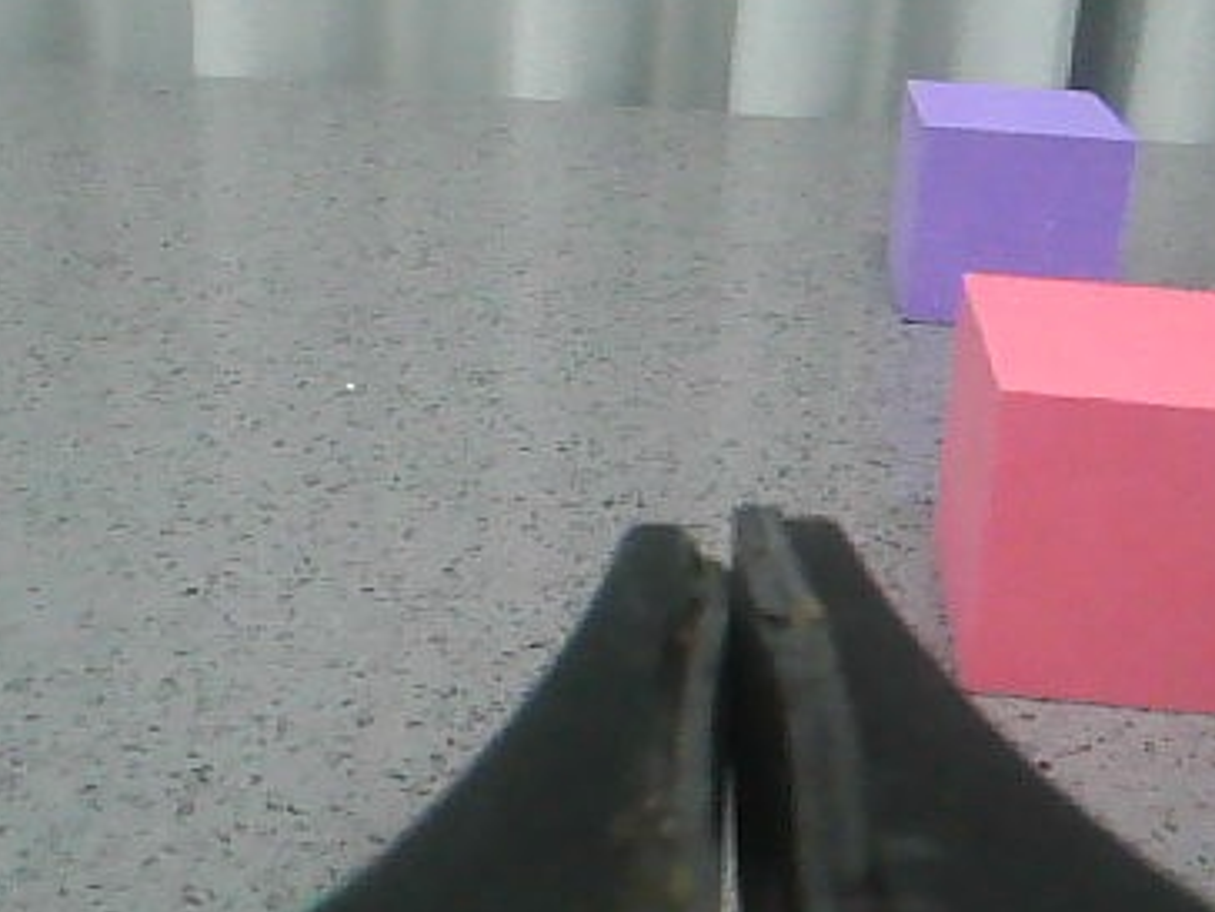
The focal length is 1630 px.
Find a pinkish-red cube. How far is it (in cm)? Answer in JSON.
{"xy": [1139, 432], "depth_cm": 28.1}
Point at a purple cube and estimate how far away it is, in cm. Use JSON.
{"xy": [1013, 172], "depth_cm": 46.6}
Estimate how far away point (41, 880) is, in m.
0.237
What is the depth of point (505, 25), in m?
0.705
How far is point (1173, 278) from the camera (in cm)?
53.4
